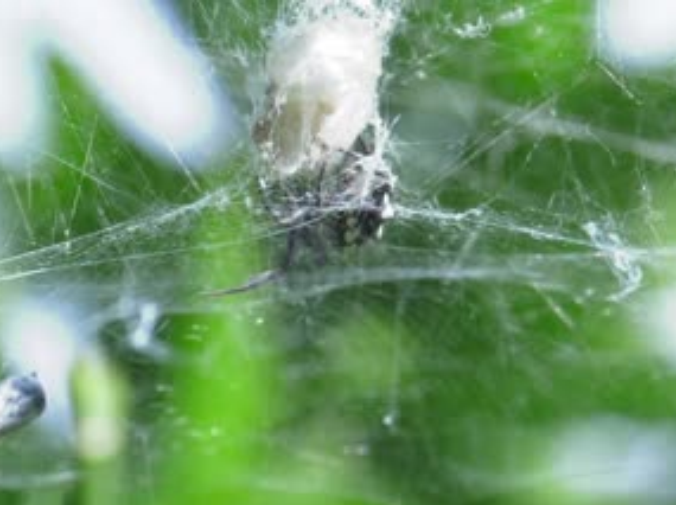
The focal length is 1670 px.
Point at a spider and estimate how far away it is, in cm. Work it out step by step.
Location: (328, 205)
Edges: (212, 295), (383, 157)
Apparent size = sqrt((383 - 212)^2 + (295 - 157)^2) = 220 px
Actual size ≈ 1.3 cm
Distance = focal length * actual size / apparent size = 1670 * 1.3 / 220 = 9.9 cm
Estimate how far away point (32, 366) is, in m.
0.10
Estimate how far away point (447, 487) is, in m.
0.10
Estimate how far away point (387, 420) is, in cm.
10.5
